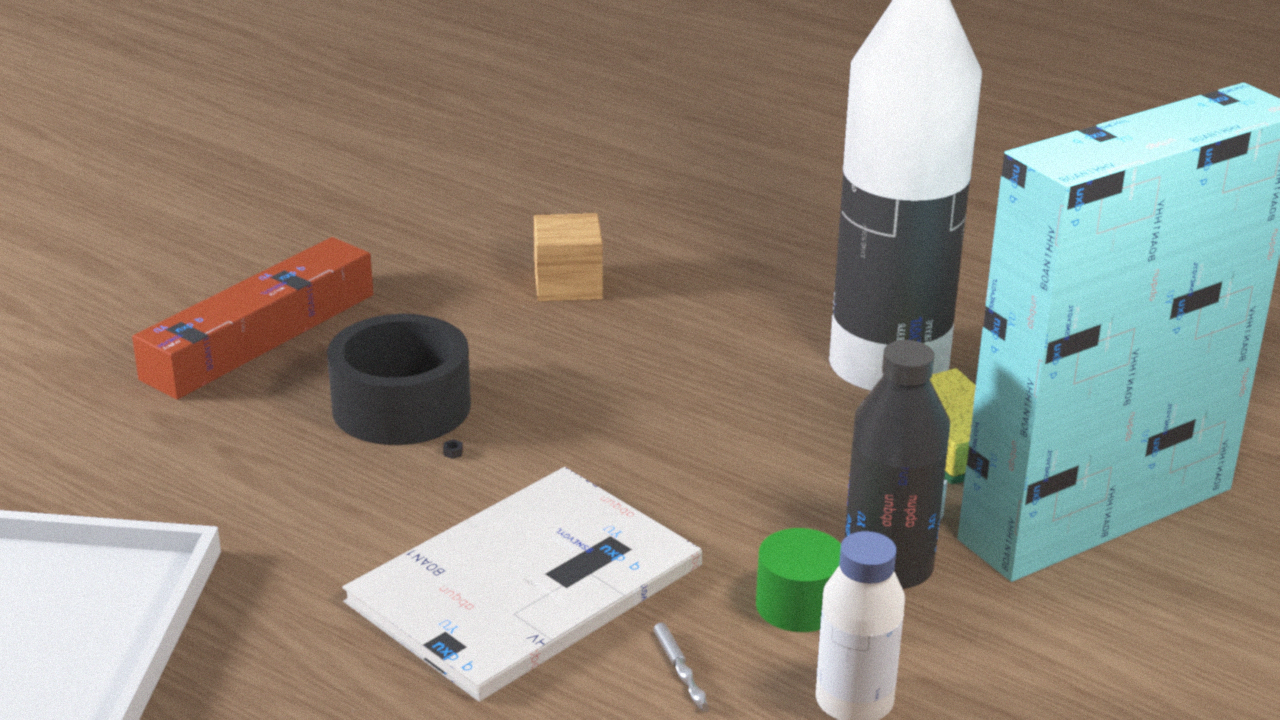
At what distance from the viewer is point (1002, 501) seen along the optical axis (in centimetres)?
118.8

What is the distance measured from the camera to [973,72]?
128.6 centimetres

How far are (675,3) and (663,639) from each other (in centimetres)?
105.2

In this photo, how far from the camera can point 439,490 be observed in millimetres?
1281

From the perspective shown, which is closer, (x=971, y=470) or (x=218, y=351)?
(x=971, y=470)

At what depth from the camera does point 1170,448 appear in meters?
1.23

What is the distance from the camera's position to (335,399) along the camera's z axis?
133.5cm

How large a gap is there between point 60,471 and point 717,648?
46.9cm

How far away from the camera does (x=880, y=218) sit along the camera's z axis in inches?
52.08

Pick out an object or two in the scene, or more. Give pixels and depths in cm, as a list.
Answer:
- box (252, 317): 140.4 cm
- cube (568, 257): 147.9 cm

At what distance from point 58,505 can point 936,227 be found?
24.23 inches

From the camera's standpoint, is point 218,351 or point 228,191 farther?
point 228,191

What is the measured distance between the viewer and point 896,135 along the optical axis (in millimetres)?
1288

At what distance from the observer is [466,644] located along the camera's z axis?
112.9 cm

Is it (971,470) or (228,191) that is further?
(228,191)

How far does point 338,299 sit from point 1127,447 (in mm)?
605

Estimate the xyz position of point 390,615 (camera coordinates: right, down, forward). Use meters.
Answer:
(-0.149, 0.152, 1.151)

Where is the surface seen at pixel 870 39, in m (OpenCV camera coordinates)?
(0.154, -0.215, 1.294)
